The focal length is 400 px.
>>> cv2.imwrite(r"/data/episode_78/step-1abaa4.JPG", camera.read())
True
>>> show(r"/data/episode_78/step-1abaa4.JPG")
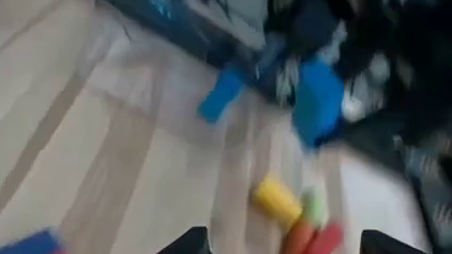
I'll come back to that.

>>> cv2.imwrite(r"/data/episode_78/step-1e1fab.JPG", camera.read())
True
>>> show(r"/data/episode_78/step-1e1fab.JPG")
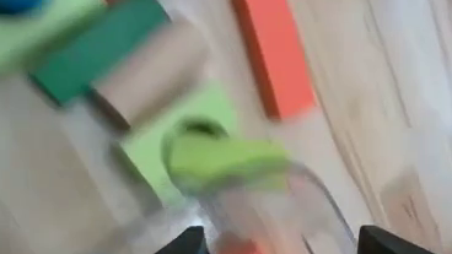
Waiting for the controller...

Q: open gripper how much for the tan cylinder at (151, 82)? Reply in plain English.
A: 29 mm or so.
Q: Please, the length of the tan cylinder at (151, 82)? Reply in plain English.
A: Best guess, 63 mm.
